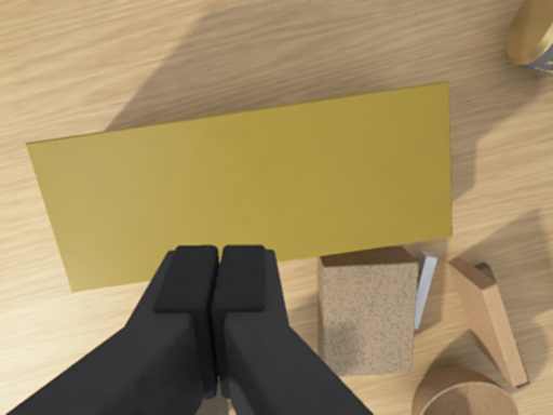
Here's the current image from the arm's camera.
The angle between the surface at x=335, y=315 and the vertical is 90 degrees.
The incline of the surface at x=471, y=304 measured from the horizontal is 90 degrees.
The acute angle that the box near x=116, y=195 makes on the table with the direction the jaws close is 8 degrees.
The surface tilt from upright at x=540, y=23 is 0 degrees.
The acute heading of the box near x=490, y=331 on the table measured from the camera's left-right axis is 66 degrees.
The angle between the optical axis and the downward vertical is 15 degrees.
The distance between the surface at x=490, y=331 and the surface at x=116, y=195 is 29cm.
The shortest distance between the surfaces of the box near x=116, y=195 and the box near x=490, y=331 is 7cm.
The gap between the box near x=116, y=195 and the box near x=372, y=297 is 3cm.
